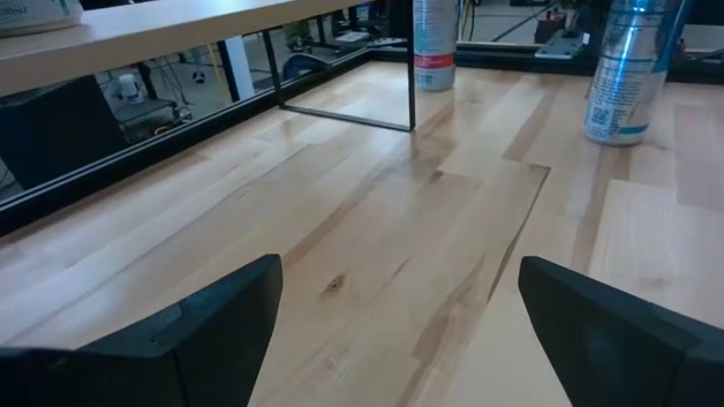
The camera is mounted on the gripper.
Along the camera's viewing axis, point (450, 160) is 34.6 centimetres out.
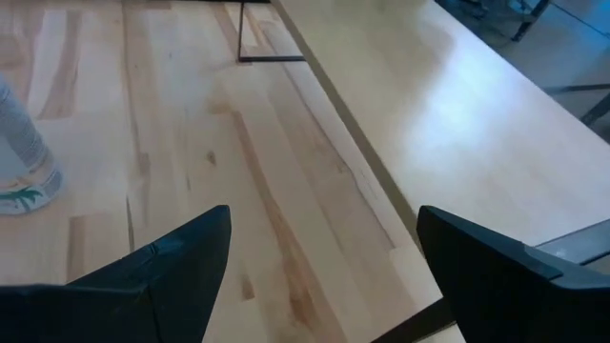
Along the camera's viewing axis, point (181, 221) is 28.4 centimetres out.
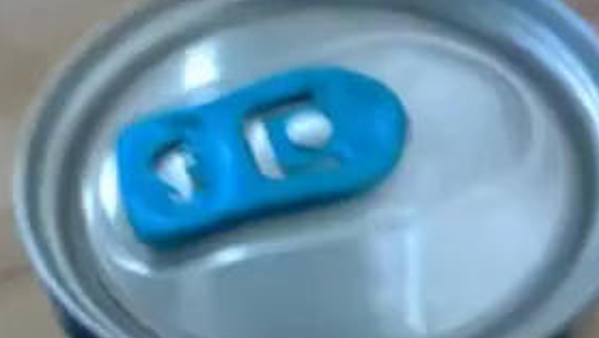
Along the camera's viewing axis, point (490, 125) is 7.5 centimetres out.
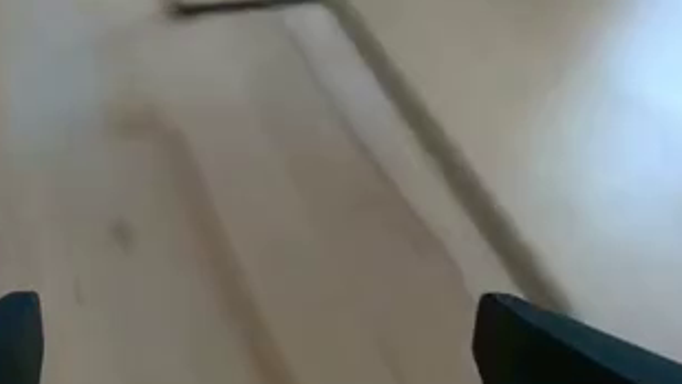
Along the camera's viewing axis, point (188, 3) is 48.6 centimetres out.
